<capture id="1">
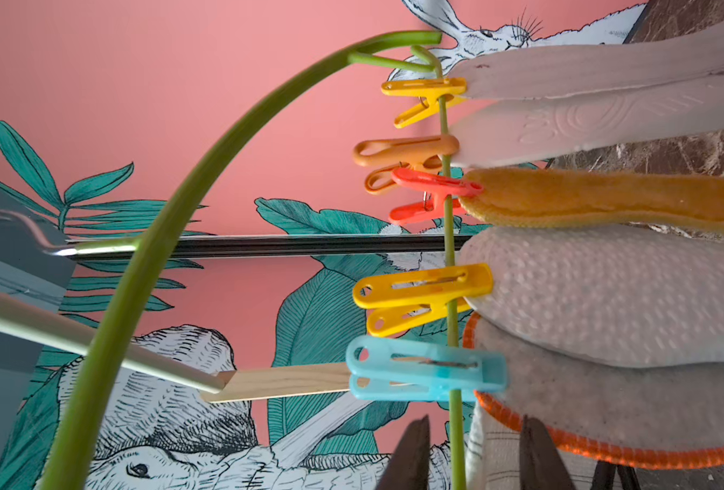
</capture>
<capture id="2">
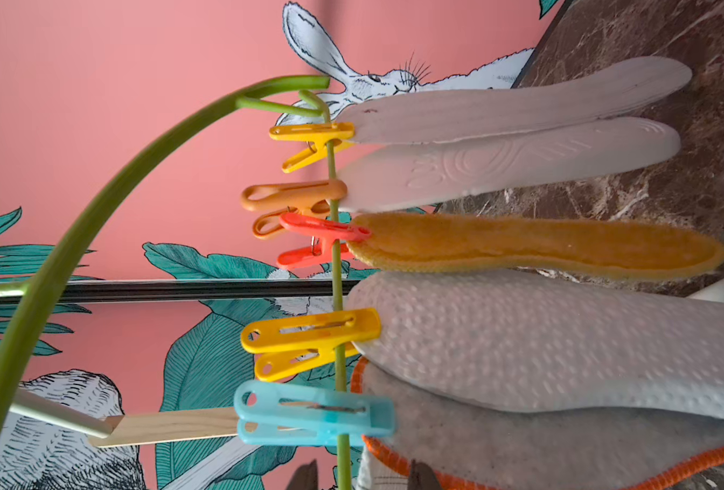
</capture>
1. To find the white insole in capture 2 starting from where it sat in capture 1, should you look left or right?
left
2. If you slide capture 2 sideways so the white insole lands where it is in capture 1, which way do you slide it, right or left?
right
